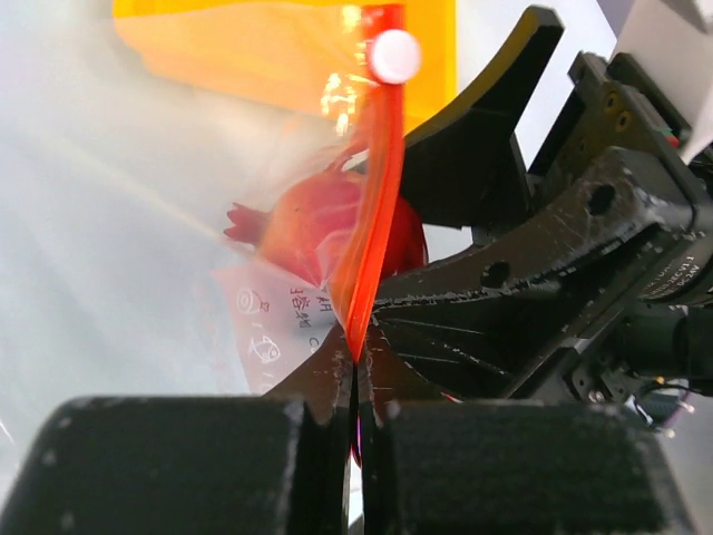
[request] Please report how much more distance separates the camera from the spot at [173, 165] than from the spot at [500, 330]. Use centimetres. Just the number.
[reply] 17.8
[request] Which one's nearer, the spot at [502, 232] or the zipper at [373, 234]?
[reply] zipper at [373, 234]
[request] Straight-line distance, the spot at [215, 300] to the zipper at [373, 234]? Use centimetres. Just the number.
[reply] 22.1
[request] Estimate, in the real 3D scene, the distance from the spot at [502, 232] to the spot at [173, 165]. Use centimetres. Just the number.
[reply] 25.0
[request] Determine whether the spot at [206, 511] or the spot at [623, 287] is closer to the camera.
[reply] spot at [206, 511]
